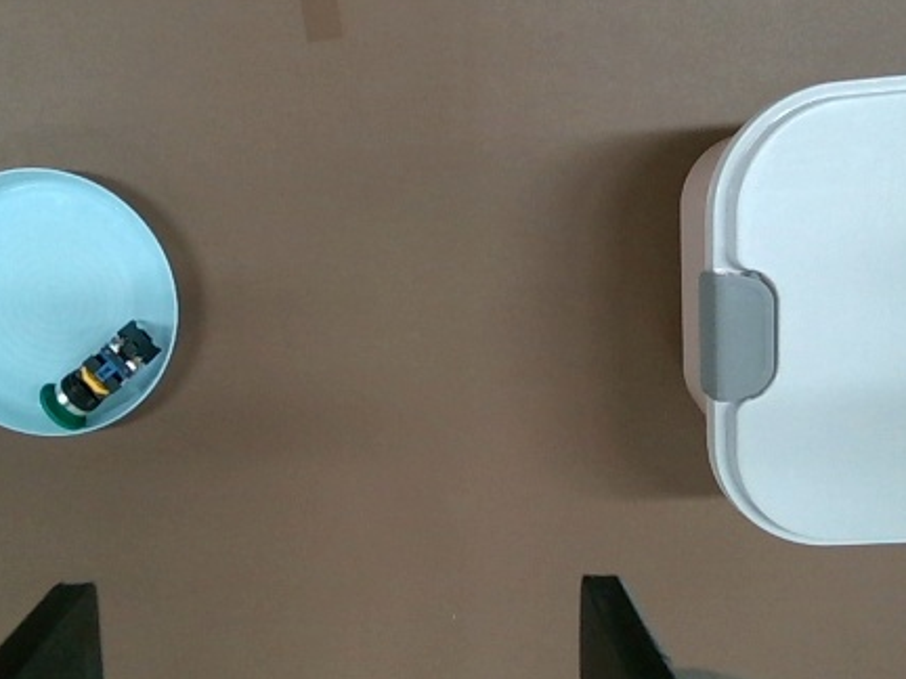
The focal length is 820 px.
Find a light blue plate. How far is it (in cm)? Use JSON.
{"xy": [34, 265], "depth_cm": 56.4}
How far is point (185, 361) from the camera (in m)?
0.57
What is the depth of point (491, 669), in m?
0.60
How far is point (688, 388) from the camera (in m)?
0.54
